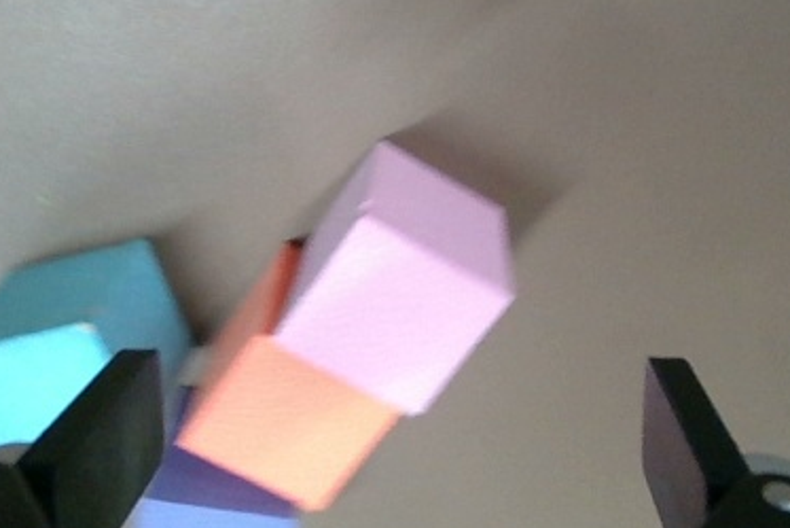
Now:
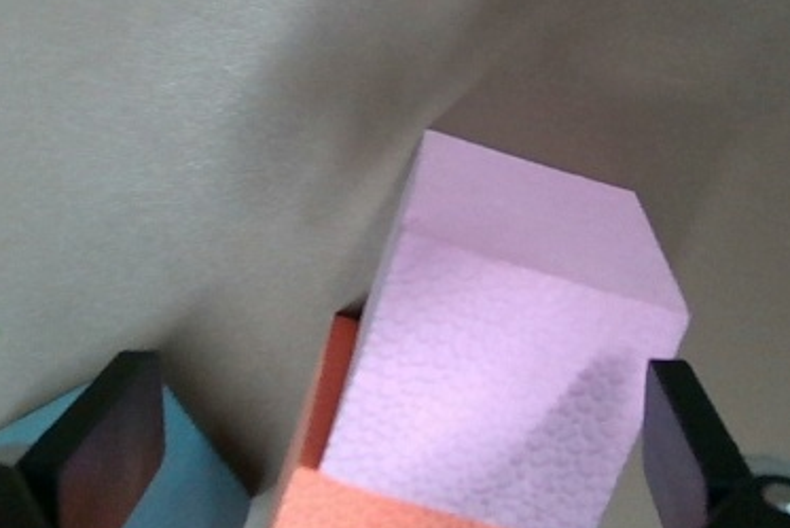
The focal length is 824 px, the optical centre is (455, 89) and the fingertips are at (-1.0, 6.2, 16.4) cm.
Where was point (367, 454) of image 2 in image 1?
[303, 338]
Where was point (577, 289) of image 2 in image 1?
[452, 269]
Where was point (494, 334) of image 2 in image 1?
[397, 284]
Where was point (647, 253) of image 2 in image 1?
[498, 252]
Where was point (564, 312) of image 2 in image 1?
[441, 281]
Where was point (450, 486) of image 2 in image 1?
[349, 368]
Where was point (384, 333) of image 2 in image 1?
[332, 273]
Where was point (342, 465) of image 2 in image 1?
[286, 339]
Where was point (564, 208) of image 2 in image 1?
[455, 213]
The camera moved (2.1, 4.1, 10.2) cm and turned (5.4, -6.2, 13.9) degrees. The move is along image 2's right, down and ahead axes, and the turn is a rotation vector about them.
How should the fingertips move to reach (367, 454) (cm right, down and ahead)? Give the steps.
Same point in image 1: (303, 338)
Lens distortion: small
Corrected for the turn = (303, 338) rotated by (-5.4, 6.2, -13.9) degrees = (464, 441)
Shift in x = 464 − 367 = 97 px
Pixels from centre = 464 − 455 = 9 px
Depth = (focal length × move right − pixels from centre × move ahead) / shift = (824 × 2.1 − 9 × 10.2) / 97 = (1730.4 − 91.8) / 97 = 1638.6 / 97 = 16.9 cm
Right of the camera = (x − centre x) × depth / focal length = (367 − 455) × 16.9 / 824 = -1.8 cm
Down from the camera = (y − centre y) × depth / focal length = (454 − 89) × 16.9 / 824 = 7.5 cm
From the fingertips = (right, down, depth) − fingertips = (-1.8, 7.5, 16.9) − (-1.0, 6.2, 16.4) = (-0.8, 1.3, 0.5) cm
Between the fingers? maybe
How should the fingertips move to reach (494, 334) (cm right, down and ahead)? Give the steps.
Same point in image 1: (397, 284)
Lens distortion: small
Corrected for the turn = (397, 284) rotated by (-5.4, 6.2, -13.9) degrees = (545, 365)
Shift in x = 545 − 494 = 51 px
Pixels from centre = 545 − 455 = 90 px
Depth = (focal length × move right − pixels from centre × move ahead) / shift = (824 × 2.1 − 90 × 10.2) / 51 = (1730.4 − 918) / 51 = 812.4 / 51 = 15.9 cm
Right of the camera = (x − centre x) × depth / focal length = (494 − 455) × 15.9 / 824 = 0.8 cm
Down from the camera = (y − centre y) × depth / focal length = (334 − 89) × 15.9 / 824 = 4.7 cm
From the fingertips = (right, down, depth) − fingertips = (0.8, 4.7, 15.9) − (-1.0, 6.2, 16.4) = (1.8, -1.5, -0.5) cm
Between the fingers? maybe
